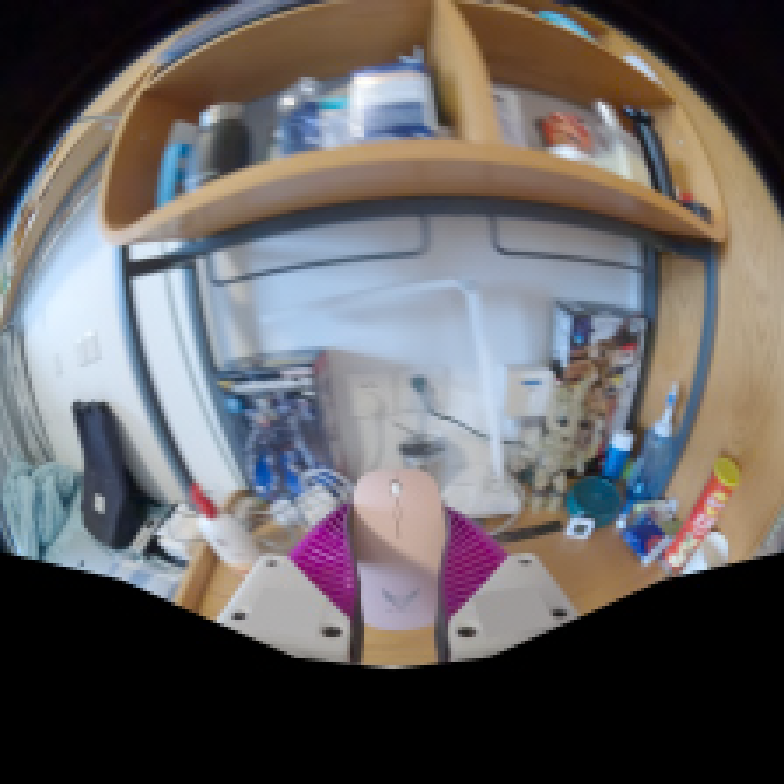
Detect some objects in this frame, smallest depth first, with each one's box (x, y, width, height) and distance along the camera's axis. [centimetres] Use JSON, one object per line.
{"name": "white bottle with red cap", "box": [192, 483, 70, 91], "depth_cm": 37.8}
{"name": "robot model kit box", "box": [553, 301, 95, 154], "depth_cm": 44.1}
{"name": "blue bottle", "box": [602, 430, 32, 53], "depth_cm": 48.2}
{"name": "teal round container", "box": [567, 476, 56, 52], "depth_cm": 50.3}
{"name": "robot model kit box", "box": [220, 350, 123, 154], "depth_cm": 50.3}
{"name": "white desk lamp", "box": [259, 280, 263, 238], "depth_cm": 55.8}

